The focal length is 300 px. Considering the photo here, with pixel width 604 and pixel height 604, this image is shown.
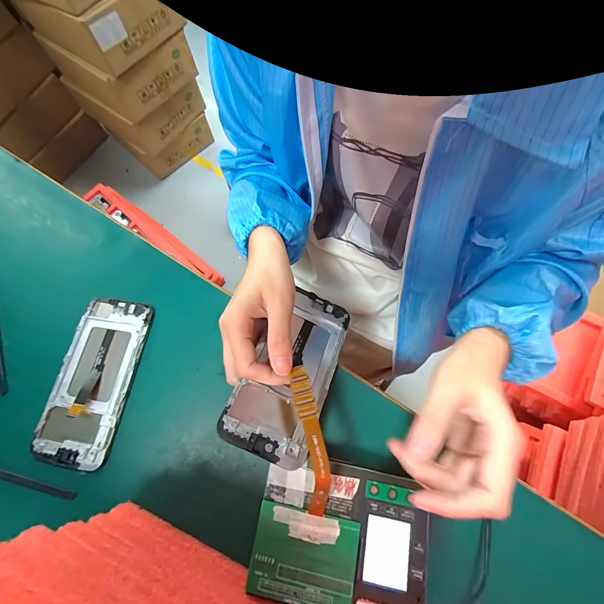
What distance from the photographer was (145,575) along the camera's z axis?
190 millimetres

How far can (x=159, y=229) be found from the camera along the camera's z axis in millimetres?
1109

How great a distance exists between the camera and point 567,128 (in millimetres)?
168

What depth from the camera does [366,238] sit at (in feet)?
1.352

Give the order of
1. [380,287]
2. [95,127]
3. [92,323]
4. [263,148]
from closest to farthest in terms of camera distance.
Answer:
[92,323], [263,148], [380,287], [95,127]

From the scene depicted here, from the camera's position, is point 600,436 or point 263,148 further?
point 600,436

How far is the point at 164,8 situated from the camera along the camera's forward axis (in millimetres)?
895

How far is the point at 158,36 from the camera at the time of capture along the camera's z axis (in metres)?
0.939

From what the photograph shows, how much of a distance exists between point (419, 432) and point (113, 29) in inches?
47.58

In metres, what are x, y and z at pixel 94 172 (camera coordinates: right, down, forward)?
(-0.856, -0.534, 1.240)

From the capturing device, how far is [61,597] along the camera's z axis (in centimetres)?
15.4

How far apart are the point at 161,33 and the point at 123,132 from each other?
0.483m

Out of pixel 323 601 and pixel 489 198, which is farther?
pixel 489 198

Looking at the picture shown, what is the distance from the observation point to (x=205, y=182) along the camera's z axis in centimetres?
169.7

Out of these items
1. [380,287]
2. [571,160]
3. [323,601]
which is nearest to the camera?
[571,160]

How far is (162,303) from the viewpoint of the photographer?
0.707 meters

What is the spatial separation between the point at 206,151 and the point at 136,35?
0.478m

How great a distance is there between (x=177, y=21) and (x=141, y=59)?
0.162 metres

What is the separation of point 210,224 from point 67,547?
163.3 cm

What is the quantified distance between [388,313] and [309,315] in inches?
6.95

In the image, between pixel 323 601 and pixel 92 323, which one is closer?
pixel 323 601

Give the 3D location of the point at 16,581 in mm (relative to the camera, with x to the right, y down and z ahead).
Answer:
(-147, 144, 155)

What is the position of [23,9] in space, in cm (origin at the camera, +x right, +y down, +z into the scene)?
(-86.1, -90.2, 92.8)
